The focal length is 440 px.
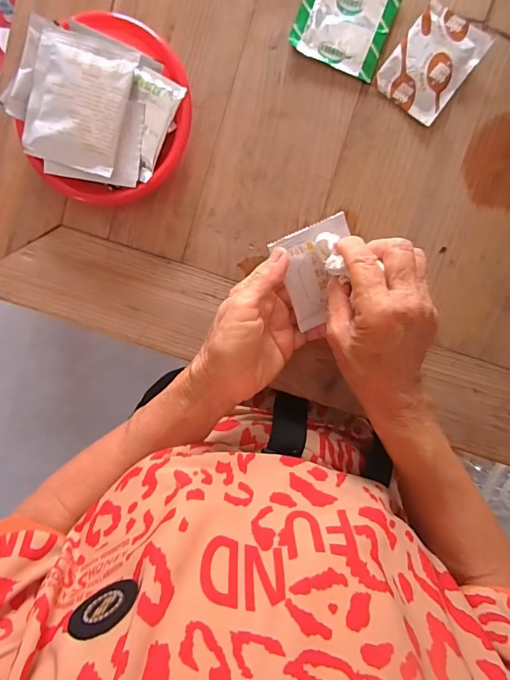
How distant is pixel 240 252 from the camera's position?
0.391 m

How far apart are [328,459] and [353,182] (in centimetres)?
23.7

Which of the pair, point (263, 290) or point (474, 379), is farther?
point (474, 379)

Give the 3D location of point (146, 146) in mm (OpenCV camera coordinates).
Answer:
(-89, -158, 364)

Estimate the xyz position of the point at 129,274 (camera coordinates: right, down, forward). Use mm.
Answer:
(-113, -59, 397)

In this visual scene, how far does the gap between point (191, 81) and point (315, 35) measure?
10.7 centimetres

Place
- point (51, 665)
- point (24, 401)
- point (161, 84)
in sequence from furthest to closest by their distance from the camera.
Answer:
point (24, 401), point (161, 84), point (51, 665)

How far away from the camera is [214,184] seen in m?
0.387

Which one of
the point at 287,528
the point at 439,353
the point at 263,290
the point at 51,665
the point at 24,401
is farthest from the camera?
the point at 24,401

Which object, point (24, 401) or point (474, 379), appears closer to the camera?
point (474, 379)

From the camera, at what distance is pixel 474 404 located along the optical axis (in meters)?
0.389

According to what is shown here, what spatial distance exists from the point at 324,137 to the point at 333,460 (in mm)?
275

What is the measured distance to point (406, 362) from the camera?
0.304m

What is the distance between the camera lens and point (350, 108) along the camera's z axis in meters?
0.376

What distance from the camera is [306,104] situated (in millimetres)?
377

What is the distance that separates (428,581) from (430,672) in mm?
60

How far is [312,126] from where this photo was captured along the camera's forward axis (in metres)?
0.378

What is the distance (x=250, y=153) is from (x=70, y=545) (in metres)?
0.335

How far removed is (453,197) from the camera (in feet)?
1.236

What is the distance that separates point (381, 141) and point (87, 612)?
1.297 ft

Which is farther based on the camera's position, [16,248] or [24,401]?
[24,401]

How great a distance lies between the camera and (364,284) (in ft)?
0.964

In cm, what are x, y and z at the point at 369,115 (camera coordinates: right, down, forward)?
(9.5, -18.7, 37.6)
